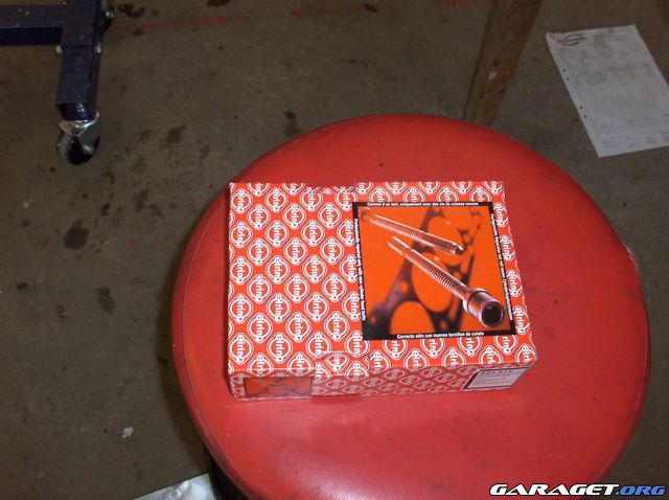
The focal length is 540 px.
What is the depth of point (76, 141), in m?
0.872
